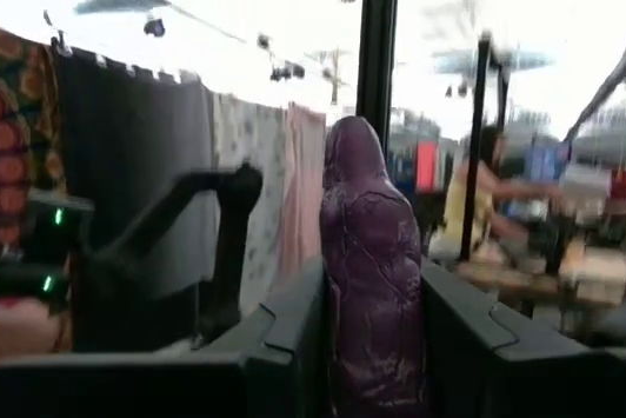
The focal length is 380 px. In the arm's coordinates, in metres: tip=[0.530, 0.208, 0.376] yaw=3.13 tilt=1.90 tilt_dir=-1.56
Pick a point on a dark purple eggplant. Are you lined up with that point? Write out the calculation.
Dark purple eggplant: at (371, 246)
Spot straight below the gripper: (357, 277)
Offset right in the picture ≈ 0.000 m
Offset up in the picture ≈ -0.018 m (measured parallel to the ground, though from here the point appears above the landing spot)
Picture right, in the arm's axes = (cos(yaw), sin(yaw)) = (cos(3.13), sin(3.13)) = (-1.000, 0.012)
Picture up, in the arm's axes = (-sin(yaw), cos(yaw)) = (-0.012, -1.000)
Move = offset right · picture right + offset up · picture up = 0.000 · (-1.000, 0.012) + (-0.018) · (-0.012, -1.000) = (0.000, 0.018) m
Target = tip + move = (0.530, 0.208) + (0.000, 0.018) = (0.530, 0.226) m
Distance to move = √(0.000² + 0.018²) = 0.018 m
Lined up (within 0.02 m)? 0.018 < 0.02, so yes
